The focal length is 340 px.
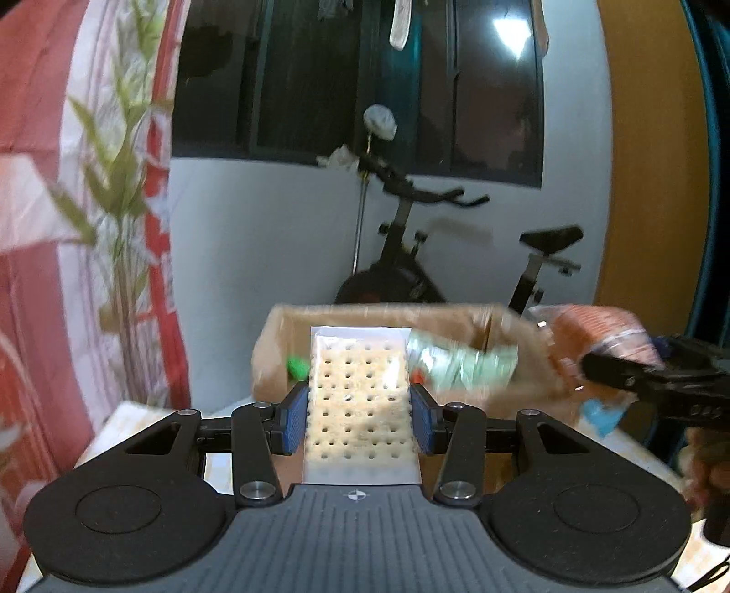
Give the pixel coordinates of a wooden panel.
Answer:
(647, 159)

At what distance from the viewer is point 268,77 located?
1.233 m

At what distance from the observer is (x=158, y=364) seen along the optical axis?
26.09 inches

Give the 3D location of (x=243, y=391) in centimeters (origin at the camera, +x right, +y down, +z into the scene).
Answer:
(-48.4, 35.0, 136.6)

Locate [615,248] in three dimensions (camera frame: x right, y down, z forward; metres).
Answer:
(0.629, -0.147, 0.649)

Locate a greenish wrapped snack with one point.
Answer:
(461, 362)

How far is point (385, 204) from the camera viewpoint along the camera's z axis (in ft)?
5.576

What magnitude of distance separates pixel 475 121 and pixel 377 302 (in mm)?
1015

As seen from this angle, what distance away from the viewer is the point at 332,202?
1571mm

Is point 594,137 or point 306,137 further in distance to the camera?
point 306,137

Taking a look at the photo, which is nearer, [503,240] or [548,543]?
[548,543]

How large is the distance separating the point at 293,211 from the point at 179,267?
0.565 m

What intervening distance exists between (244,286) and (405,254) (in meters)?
0.653

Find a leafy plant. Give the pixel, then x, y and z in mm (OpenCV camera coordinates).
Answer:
[122, 192], at (-429, -214, 489)

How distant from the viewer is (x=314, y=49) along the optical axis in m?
1.374

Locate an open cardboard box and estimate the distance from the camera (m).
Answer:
(292, 329), 0.384 m

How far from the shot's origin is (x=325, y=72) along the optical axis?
1.475m

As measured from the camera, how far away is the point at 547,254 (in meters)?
1.029

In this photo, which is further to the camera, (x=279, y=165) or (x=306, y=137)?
(x=306, y=137)

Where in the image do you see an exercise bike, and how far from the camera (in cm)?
[410, 264], 137.0 cm

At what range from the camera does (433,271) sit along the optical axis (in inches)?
62.73

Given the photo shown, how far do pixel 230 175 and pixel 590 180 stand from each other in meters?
1.386

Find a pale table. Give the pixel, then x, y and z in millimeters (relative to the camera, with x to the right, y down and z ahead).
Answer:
(132, 415), at (-379, 180, 466)
